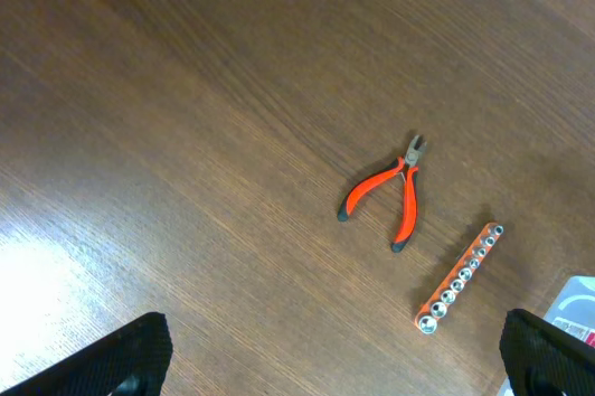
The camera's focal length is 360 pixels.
The side of the gripper that the orange socket rail at (433, 311) is on is the right.
The sideways correction needed to align the end effector with the pliers at (376, 179) is 3.5 cm to the right.
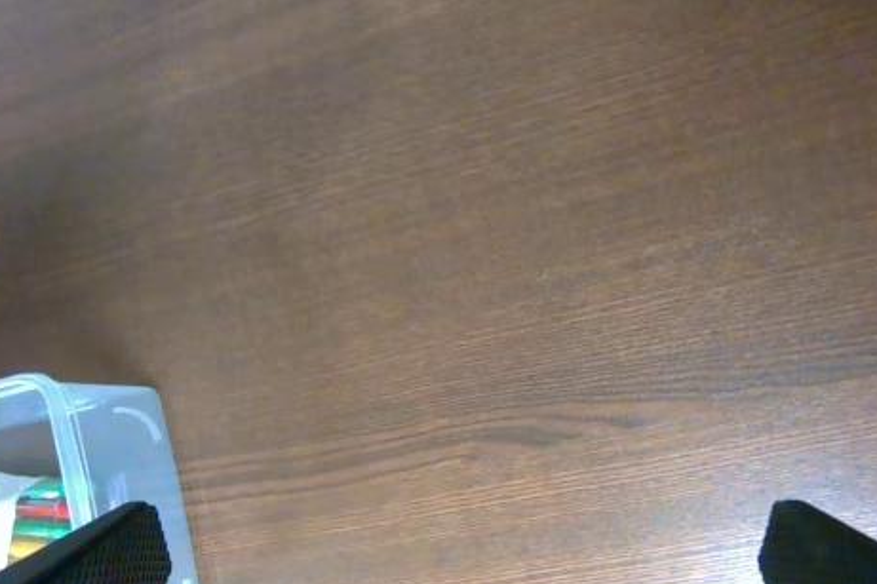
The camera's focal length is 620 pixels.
The side of the gripper that the container at (27, 432) is on is the left.
